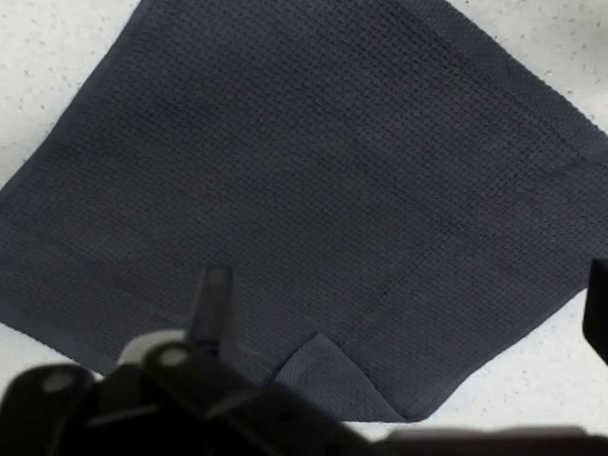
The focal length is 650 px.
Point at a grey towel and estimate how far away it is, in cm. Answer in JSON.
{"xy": [307, 137], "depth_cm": 39.7}
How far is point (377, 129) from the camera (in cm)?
39.5
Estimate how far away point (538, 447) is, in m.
0.091
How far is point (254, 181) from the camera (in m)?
0.411
